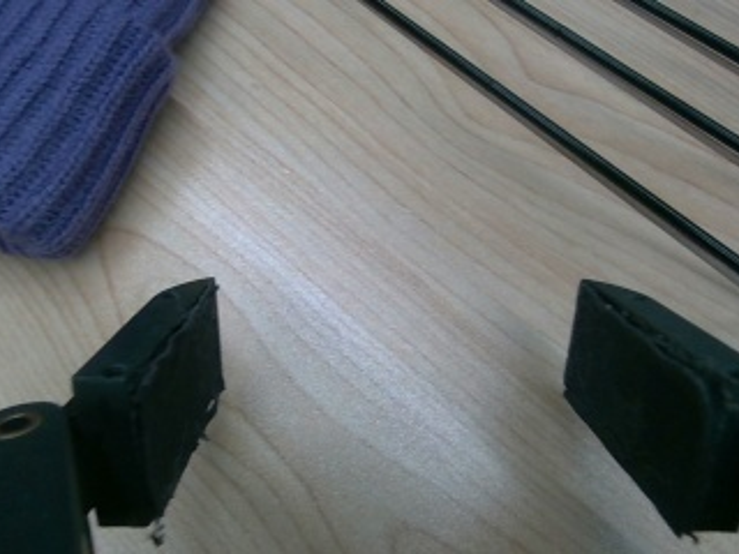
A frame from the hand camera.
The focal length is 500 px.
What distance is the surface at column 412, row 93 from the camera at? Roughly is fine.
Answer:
15 centimeters
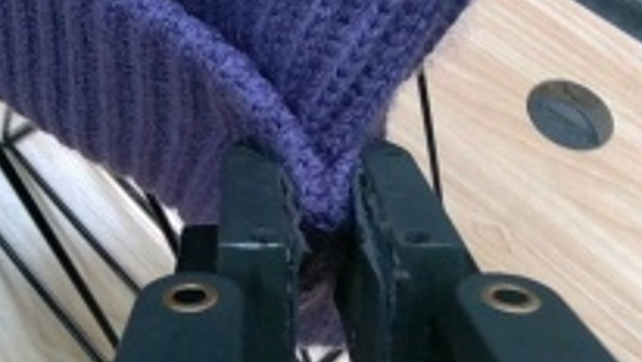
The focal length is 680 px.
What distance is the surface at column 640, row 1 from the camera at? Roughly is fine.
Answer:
138 centimeters
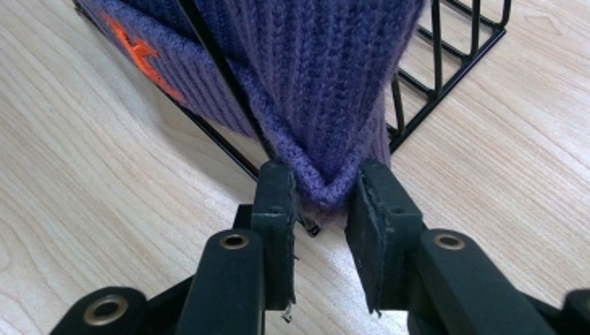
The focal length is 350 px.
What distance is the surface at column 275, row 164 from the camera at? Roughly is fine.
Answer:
10 centimeters
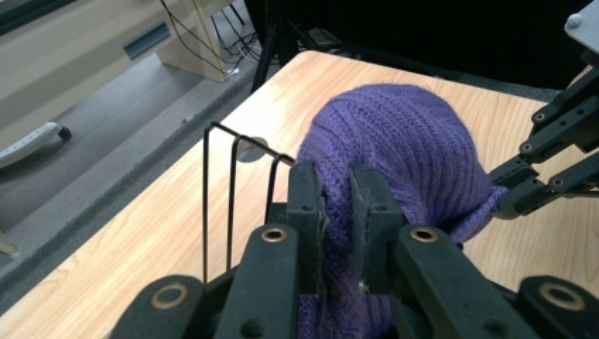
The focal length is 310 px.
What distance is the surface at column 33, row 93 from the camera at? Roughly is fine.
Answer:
95 centimeters
